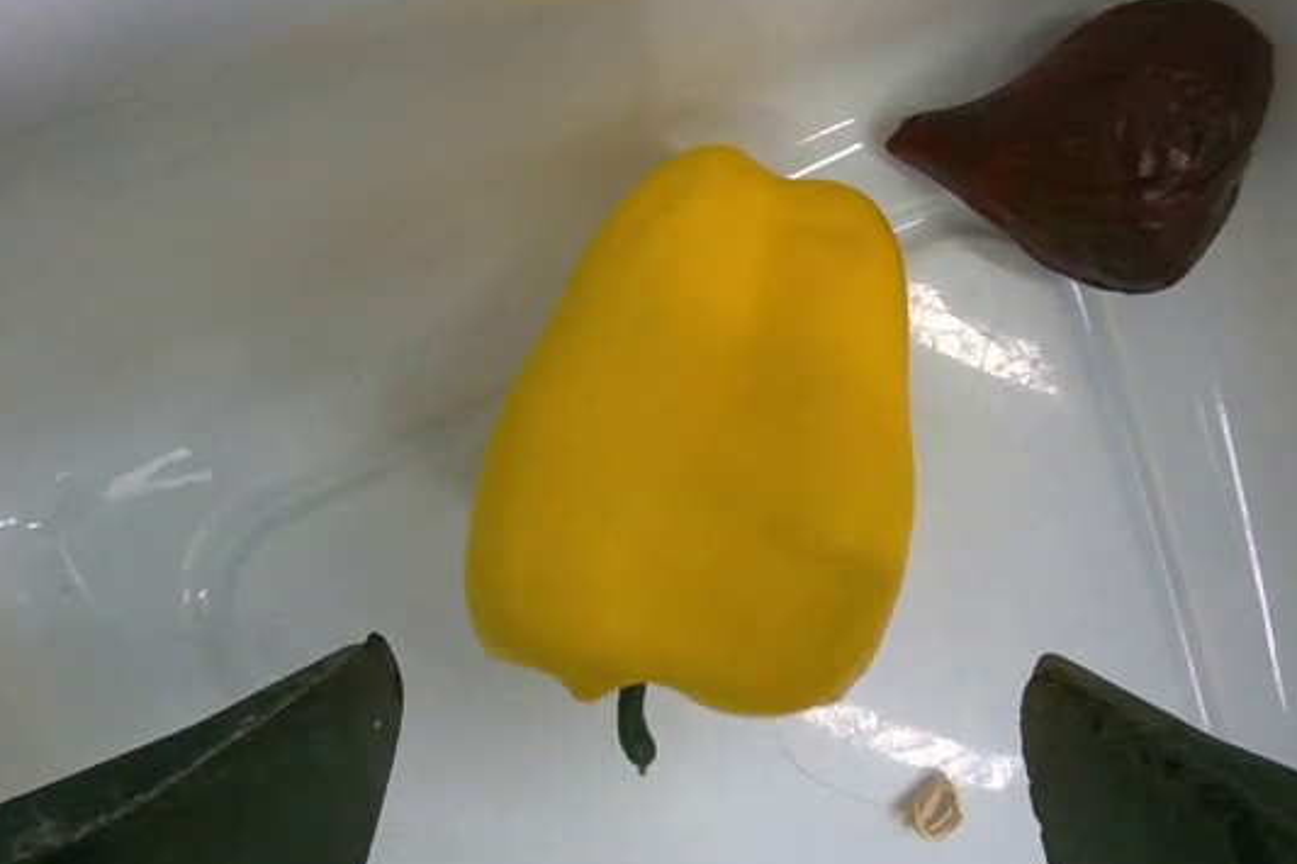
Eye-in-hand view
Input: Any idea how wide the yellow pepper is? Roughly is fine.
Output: 0.07 m
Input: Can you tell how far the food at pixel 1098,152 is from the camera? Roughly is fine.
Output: 0.18 m
